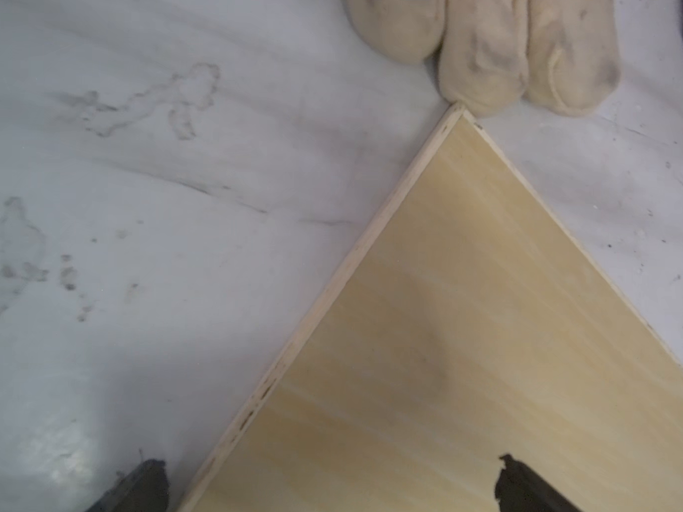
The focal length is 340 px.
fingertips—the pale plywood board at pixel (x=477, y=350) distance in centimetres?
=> 6.9 cm
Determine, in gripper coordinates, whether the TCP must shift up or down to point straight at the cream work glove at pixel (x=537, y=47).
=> up
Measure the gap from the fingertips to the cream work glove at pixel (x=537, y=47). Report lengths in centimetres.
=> 15.0 cm
